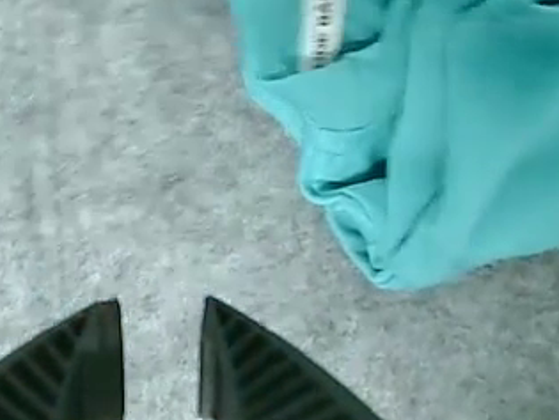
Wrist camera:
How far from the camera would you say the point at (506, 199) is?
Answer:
Looks like 221 millimetres.
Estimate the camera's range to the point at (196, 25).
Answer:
Close to 225 millimetres.
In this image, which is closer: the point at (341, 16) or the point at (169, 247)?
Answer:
The point at (341, 16) is closer.
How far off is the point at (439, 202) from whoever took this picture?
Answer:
Looks like 221 millimetres.
